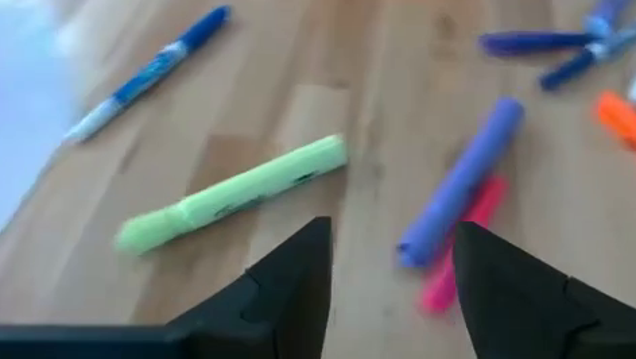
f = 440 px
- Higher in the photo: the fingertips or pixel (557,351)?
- The fingertips.
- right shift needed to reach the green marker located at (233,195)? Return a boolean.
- False
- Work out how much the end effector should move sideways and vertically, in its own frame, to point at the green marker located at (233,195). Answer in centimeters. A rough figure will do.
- Left: 8 centimeters, down: 4 centimeters.
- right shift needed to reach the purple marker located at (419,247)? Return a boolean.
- True
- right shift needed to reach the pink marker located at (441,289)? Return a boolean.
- True
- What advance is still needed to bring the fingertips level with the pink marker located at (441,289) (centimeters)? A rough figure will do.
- Around 8 centimeters.
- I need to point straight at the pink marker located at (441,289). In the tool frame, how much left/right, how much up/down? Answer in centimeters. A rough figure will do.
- Right: 3 centimeters, down: 7 centimeters.
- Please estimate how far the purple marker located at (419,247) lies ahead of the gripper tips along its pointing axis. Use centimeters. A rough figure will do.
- Around 9 centimeters.
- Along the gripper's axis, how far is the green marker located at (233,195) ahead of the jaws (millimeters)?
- Around 111 millimeters.
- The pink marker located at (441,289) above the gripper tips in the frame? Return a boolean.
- False.
